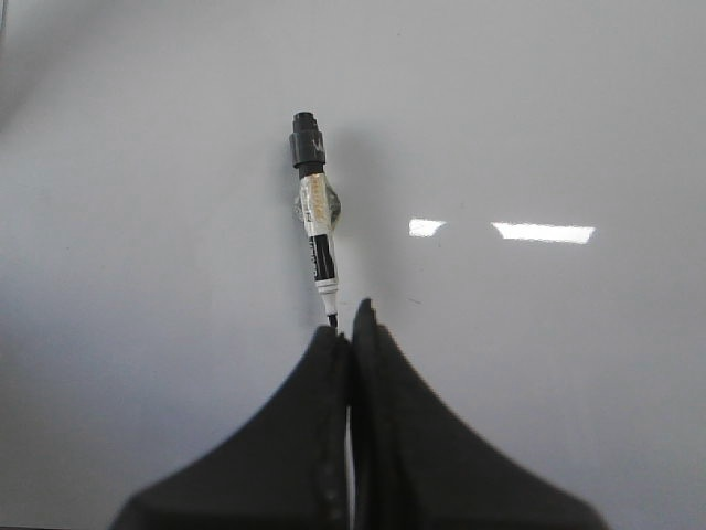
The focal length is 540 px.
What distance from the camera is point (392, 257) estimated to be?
14.25 inches

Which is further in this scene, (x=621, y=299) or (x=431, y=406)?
(x=621, y=299)

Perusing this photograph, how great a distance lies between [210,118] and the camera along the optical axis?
0.37 meters

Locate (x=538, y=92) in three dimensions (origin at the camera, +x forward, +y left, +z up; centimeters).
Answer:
(36.6, -12.4, 10.0)

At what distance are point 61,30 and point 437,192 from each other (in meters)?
0.28

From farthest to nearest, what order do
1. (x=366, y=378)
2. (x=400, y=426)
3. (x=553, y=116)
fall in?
(x=553, y=116), (x=366, y=378), (x=400, y=426)

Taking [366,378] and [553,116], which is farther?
[553,116]

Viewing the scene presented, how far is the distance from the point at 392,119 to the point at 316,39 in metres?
0.08

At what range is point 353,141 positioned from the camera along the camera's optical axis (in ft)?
1.21

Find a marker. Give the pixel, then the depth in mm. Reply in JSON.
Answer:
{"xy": [314, 215], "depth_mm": 338}

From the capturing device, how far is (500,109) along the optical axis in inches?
14.42

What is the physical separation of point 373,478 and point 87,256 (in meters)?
0.34

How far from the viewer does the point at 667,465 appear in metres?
0.35

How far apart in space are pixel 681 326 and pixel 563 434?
0.338ft

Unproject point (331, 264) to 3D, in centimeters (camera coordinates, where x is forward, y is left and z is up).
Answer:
(33.6, 1.4, -1.5)

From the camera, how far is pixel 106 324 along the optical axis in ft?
1.19

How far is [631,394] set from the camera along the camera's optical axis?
1.149 feet

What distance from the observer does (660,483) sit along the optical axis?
34.7cm
